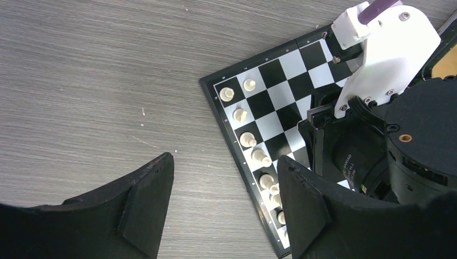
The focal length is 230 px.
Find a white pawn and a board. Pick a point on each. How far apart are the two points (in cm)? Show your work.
White pawn: pixel (259, 156), depth ~ 31.3 cm
Board: pixel (294, 68), depth ~ 31.7 cm
Difference in the image plane ~ 12.9 cm
Depth difference = 31.7 - 31.3 = 0.4 cm
Distance = sqrt(difference in the image plane**2 + depth difference**2) = sqrt(12.9**2 + 0.4**2) = 12.9 cm
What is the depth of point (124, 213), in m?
0.079
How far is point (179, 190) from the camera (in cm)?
32.1
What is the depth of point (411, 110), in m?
0.142
